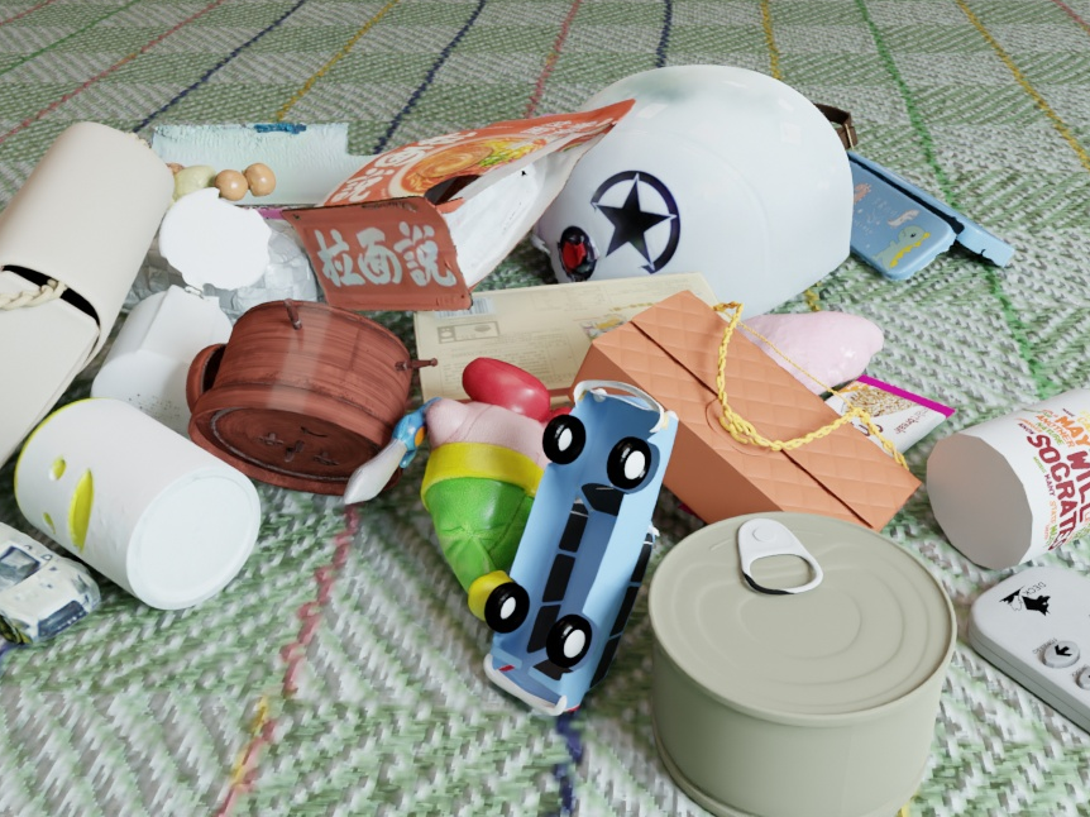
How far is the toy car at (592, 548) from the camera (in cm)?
54.5
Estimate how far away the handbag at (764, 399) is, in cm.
63.3
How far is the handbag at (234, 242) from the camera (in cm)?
86.3
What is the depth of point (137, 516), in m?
0.58
